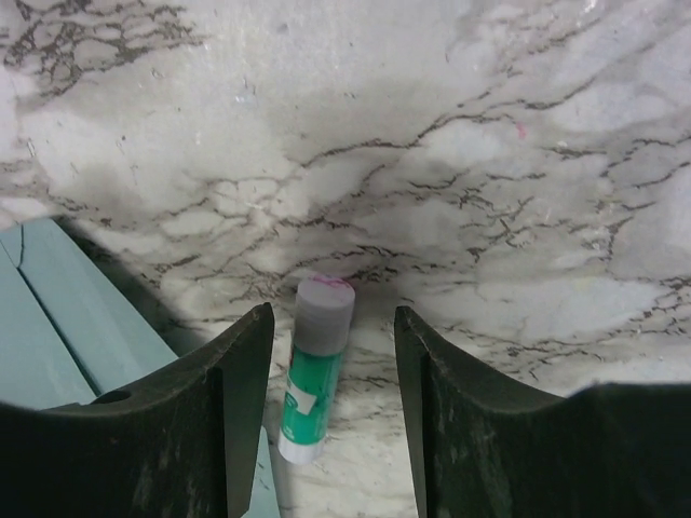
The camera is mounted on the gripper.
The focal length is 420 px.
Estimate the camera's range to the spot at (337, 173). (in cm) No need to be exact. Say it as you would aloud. Thirteen centimetres.
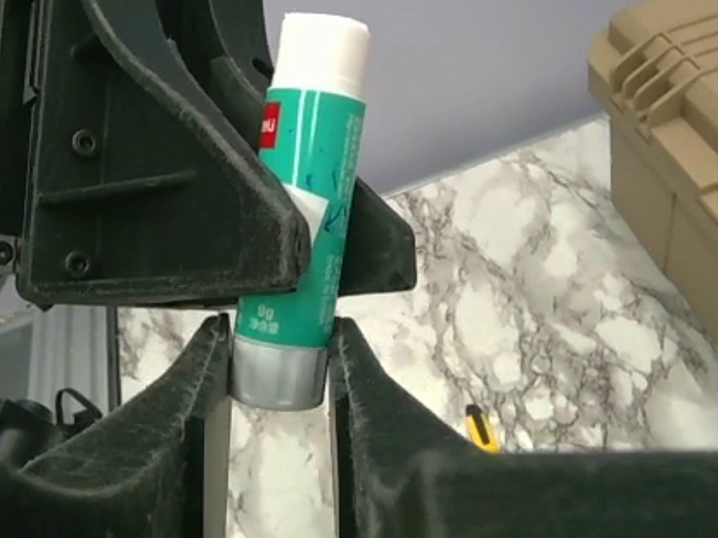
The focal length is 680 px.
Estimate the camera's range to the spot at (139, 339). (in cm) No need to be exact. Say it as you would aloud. Seventy-one centimetres.
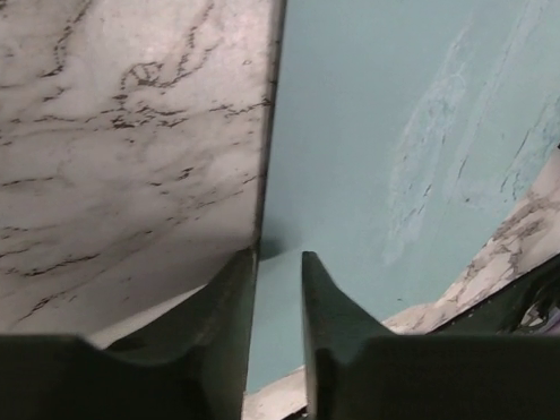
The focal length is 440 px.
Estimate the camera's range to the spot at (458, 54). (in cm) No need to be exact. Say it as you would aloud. Sixteen centimetres.
